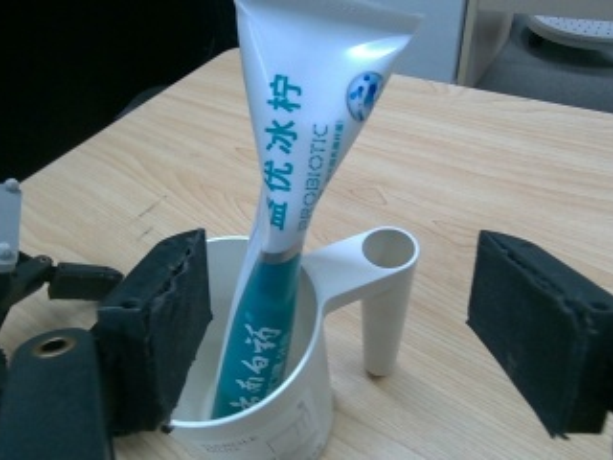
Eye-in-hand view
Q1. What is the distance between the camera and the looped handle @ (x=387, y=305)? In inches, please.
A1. 6.8 in.

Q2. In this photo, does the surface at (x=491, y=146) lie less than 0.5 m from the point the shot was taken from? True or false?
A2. True.

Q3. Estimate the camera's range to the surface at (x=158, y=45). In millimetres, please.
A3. 1487 mm.

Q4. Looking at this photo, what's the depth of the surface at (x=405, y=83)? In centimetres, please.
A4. 43.5 cm.

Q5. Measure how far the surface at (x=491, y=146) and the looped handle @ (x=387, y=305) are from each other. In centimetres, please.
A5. 23.4 cm.

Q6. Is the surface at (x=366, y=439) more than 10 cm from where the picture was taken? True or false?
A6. True.

